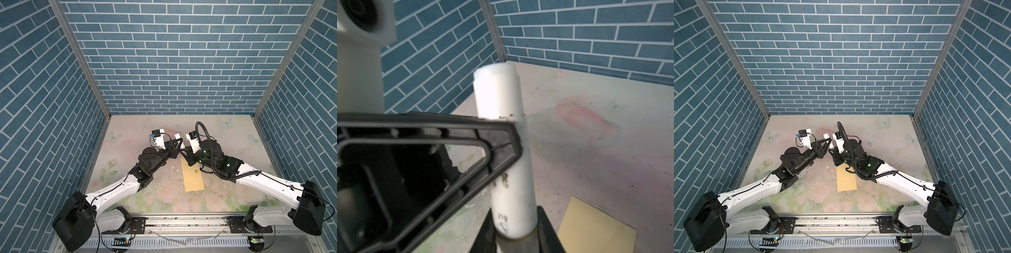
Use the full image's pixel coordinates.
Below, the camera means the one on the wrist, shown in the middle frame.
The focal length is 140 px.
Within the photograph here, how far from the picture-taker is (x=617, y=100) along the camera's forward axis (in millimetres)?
389

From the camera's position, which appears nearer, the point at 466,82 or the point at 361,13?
the point at 361,13

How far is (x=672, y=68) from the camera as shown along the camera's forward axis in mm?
357

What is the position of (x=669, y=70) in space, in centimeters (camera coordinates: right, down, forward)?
(44.7, -14.2, 36.4)

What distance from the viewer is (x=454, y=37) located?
23.44 inches

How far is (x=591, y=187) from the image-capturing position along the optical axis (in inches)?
11.22

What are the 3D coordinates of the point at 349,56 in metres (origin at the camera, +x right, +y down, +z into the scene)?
(-0.083, -0.035, 0.084)

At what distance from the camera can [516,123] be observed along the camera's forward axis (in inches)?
2.63

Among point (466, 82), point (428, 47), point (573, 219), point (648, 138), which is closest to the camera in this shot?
point (573, 219)

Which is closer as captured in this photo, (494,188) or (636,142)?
(494,188)

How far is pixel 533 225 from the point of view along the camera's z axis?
0.071m

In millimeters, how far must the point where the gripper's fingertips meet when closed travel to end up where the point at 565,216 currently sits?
241

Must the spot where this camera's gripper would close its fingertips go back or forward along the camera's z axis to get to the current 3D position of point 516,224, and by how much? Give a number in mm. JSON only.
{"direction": "back", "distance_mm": 25}

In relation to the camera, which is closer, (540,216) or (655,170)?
(540,216)

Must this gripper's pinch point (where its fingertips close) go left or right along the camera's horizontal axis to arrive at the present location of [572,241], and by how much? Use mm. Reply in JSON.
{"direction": "right", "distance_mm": 118}

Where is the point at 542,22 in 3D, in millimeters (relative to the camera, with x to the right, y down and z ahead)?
(137, -351, 526)

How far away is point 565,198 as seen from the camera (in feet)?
0.949

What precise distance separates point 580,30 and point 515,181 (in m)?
0.552

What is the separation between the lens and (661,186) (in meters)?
0.247

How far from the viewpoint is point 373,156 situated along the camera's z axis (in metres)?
0.065

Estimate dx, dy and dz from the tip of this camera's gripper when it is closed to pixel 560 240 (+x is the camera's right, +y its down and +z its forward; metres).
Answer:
(0.098, 0.144, 0.159)

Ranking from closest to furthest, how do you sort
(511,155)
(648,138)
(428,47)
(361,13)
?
(511,155) → (361,13) → (648,138) → (428,47)

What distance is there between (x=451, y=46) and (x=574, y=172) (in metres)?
0.612

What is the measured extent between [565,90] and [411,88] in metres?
0.548

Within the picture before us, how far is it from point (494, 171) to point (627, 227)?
31.3cm

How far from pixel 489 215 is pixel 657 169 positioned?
1.200ft

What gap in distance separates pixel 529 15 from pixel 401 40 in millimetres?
443
